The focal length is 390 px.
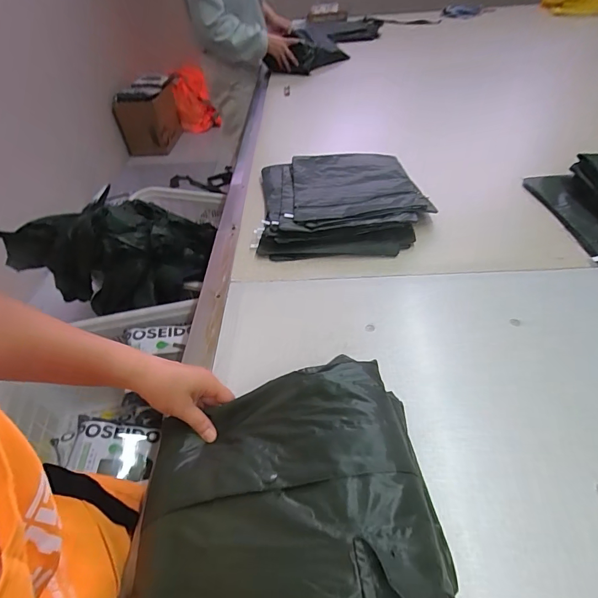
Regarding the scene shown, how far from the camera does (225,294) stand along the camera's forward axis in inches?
26.61

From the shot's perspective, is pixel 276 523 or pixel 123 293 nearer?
pixel 276 523

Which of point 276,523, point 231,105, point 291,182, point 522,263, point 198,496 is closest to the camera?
point 276,523

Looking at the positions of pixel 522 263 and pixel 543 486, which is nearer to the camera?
pixel 543 486

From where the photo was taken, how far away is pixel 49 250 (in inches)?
52.82

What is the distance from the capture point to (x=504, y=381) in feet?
1.72

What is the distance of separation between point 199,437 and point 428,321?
0.37 meters

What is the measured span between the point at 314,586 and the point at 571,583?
273 mm

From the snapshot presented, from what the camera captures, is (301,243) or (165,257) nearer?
(301,243)

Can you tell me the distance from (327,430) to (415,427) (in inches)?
6.37

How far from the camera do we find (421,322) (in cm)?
59.5

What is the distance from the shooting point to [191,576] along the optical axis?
0.994 feet

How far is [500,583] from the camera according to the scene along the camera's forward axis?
0.37 metres

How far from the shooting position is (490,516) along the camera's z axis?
0.41 m

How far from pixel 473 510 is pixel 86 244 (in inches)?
52.14

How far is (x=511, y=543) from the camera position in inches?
15.55

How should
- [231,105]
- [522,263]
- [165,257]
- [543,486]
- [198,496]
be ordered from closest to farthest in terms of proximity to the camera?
1. [198,496]
2. [543,486]
3. [522,263]
4. [165,257]
5. [231,105]

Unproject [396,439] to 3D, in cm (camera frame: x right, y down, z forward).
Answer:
(9.3, 13.4, 36.8)

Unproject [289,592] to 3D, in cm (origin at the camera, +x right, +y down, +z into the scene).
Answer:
(-0.7, 21.2, 27.9)

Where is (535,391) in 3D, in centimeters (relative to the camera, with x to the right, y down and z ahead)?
(31.4, 12.2, 51.1)

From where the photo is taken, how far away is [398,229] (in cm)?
73.2

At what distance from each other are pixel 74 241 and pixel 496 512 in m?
1.37

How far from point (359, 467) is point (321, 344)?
276 mm
